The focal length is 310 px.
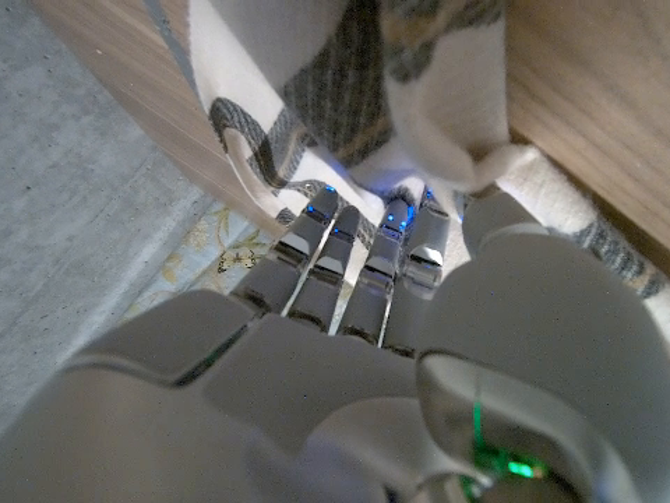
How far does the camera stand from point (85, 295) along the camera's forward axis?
66.1 centimetres

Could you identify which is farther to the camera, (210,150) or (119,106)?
(119,106)

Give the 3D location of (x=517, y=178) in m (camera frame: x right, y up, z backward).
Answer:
(0.067, 0.025, -0.105)

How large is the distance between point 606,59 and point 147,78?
1.222 feet

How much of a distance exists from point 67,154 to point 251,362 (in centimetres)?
55.3

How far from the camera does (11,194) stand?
1.478 ft

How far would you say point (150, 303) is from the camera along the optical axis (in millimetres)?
728

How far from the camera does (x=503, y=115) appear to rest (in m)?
0.098

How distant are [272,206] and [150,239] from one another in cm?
49.7

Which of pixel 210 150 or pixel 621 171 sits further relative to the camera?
pixel 210 150

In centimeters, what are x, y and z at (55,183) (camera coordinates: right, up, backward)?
(-37.6, 8.4, -49.1)

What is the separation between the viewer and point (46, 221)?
1.671 ft

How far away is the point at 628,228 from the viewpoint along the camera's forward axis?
4.22 inches

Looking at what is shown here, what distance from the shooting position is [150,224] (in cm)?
70.9

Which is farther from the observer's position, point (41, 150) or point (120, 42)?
point (41, 150)

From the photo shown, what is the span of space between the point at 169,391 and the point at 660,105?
0.136 meters

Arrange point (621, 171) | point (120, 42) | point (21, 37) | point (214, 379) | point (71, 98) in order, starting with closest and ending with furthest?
point (214, 379) < point (621, 171) < point (120, 42) < point (21, 37) < point (71, 98)

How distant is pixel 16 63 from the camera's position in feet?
1.258

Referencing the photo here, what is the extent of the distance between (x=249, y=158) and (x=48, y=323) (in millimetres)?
570

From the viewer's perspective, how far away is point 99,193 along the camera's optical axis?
22.08 inches

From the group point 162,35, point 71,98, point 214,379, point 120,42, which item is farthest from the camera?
point 71,98

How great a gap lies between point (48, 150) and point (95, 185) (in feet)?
0.296

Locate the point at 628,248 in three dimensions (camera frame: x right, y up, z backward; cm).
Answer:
(11.4, 0.1, -10.5)
